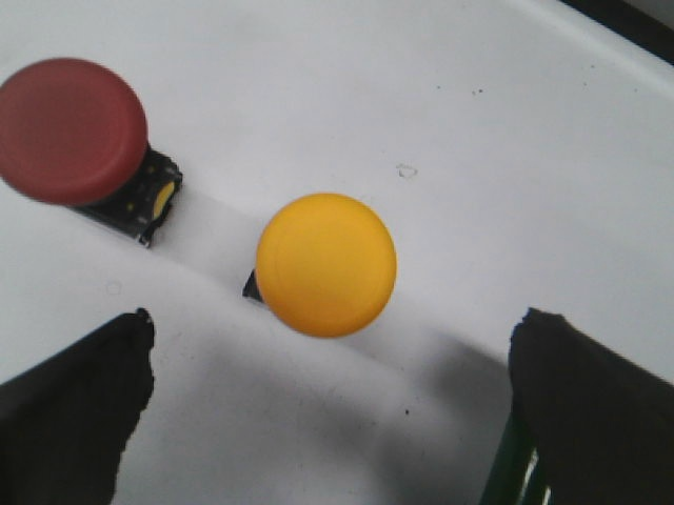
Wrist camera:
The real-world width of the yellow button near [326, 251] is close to 3.8 cm.
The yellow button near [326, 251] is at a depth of 13.8 cm.
